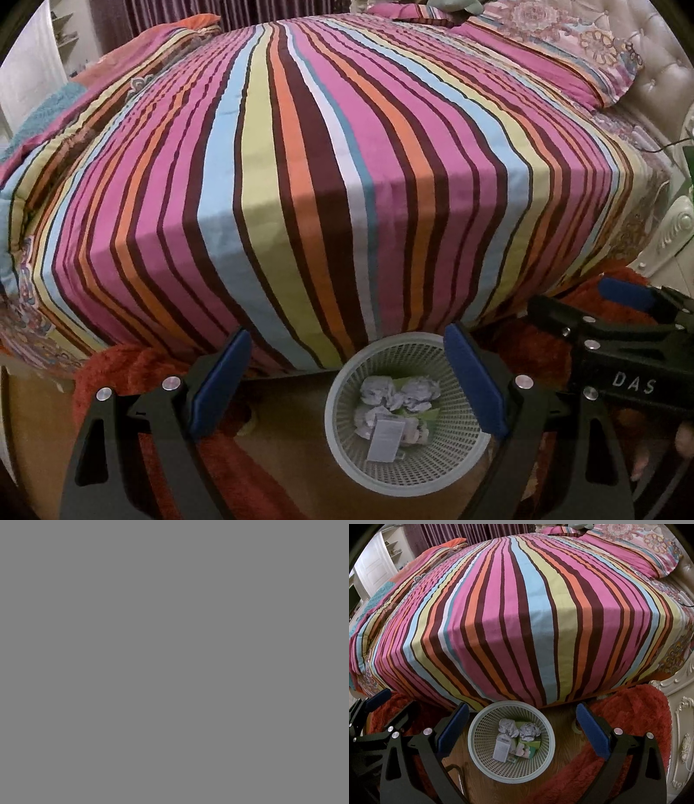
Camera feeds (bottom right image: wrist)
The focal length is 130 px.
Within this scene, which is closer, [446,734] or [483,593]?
[446,734]

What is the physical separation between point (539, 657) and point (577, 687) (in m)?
0.156

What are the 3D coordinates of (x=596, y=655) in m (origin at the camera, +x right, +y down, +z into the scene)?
(0.134, -0.020, 0.219)

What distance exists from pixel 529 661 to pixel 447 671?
0.166 meters

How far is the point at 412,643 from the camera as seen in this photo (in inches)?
7.42

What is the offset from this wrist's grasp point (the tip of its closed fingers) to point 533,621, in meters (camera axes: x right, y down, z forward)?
(0.011, -0.097, 0.044)

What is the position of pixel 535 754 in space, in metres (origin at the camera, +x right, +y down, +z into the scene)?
(0.045, 0.330, 0.411)

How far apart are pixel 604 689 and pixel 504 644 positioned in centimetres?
34.3

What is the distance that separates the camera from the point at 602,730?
6.6 centimetres

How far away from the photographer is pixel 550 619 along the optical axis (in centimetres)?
17.1

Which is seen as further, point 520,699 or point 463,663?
point 520,699

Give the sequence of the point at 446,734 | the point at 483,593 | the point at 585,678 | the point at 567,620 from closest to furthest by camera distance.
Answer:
1. the point at 446,734
2. the point at 567,620
3. the point at 483,593
4. the point at 585,678

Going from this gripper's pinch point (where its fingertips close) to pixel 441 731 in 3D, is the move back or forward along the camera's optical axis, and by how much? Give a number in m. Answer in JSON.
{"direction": "back", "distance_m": 0.066}

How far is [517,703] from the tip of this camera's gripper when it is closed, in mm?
236

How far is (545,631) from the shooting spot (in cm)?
18.0

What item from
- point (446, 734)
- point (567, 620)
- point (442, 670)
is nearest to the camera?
point (446, 734)

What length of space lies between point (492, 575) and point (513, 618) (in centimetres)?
15.2

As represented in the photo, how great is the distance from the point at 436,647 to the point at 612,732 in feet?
0.832

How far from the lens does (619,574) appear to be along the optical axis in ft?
0.666

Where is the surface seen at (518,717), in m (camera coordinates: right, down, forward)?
(-0.018, 0.187, 0.452)

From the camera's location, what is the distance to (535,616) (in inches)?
6.71

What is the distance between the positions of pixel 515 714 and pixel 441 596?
0.413 meters

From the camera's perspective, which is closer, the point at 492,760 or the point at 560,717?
the point at 492,760

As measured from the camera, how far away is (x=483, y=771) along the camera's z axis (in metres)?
0.269

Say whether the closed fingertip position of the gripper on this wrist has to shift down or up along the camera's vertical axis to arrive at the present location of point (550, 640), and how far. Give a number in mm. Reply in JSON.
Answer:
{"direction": "up", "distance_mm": 74}

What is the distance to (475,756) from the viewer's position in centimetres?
29.9

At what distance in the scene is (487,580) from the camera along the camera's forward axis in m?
0.219
